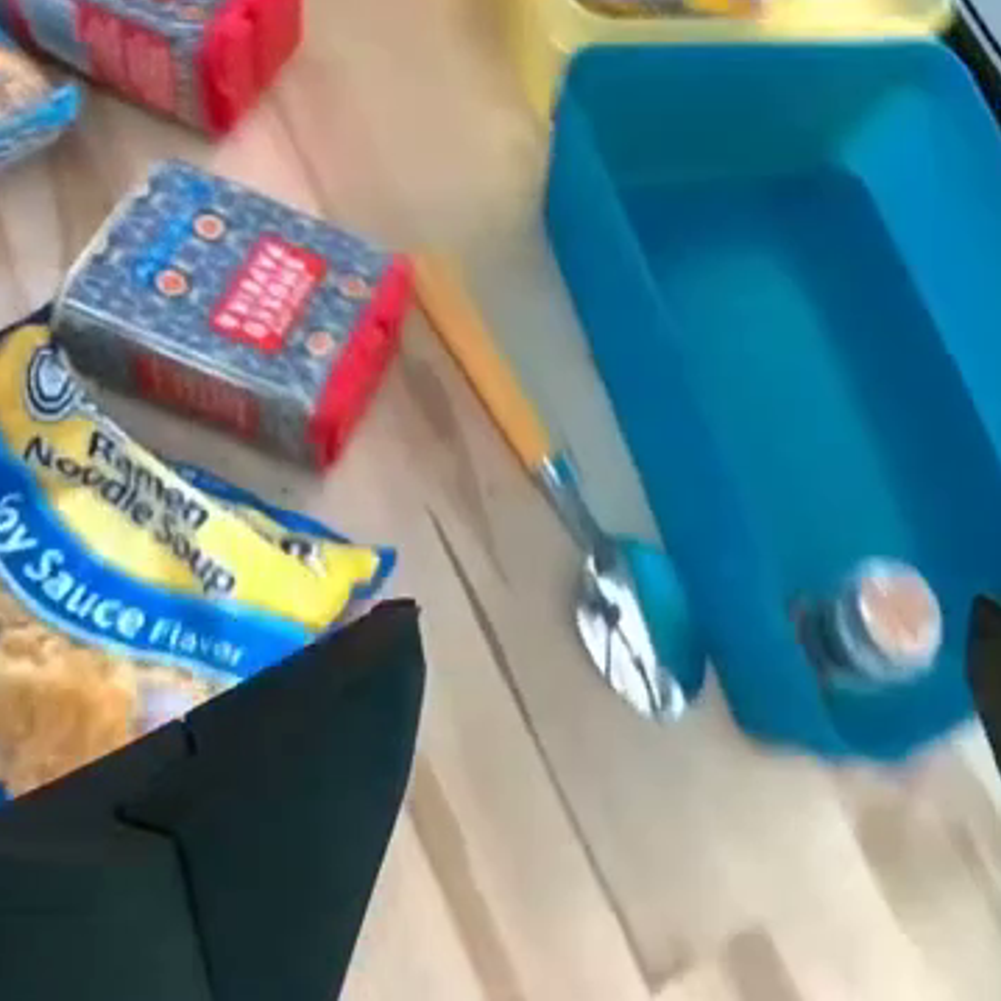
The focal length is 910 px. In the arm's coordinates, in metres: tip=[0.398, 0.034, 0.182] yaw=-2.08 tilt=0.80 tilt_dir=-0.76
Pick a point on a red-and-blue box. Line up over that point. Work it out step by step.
Red-and-blue box: pixel (235, 305)
Going straight down, the gripper lands at: (510, 795)
Gap right in the image ≈ -0.094 m
Gap up in the image ≈ 0.127 m
Image right, in the arm's axes = (cos(yaw), sin(yaw)) = (cos(-2.08), sin(-2.08)) = (-0.487, -0.873)
Image up, in the arm's axes = (-sin(yaw), cos(yaw)) = (0.873, -0.487)
Move = gap right × image right + gap up × image up = -0.094 × (-0.487, -0.873) + 0.127 × (0.873, -0.487) = (0.157, 0.020) m
New position = tip + move = (0.398, 0.034) + (0.157, 0.020) = (0.555, 0.054) m
Distance to move = √(0.157² + 0.020²) = 0.158 m
Already lined up (within 0.02 m)? 0.158 ≥ 0.02, so no
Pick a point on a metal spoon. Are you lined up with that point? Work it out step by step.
Metal spoon: pixel (623, 614)
Going straight down, the gripper lands at: (510, 795)
Gap right in the image ≈ 0.034 m
Gap up in the image ≈ 0.059 m
Image right, in the arm's axes = (cos(yaw), sin(yaw)) = (cos(-2.08), sin(-2.08)) = (-0.487, -0.873)
Image up, in the arm's axes = (-sin(yaw), cos(yaw)) = (0.873, -0.487)
Move = gap right × image right + gap up × image up = 0.034 × (-0.487, -0.873) + 0.059 × (0.873, -0.487) = (0.035, -0.058) m
New position = tip + move = (0.398, 0.034) + (0.035, -0.058) = (0.433, -0.024) m
Distance to move = √(0.035² + (-0.058)²) = 0.068 m
Lined up (within 0.02 m)? 0.068 ≥ 0.02, so no
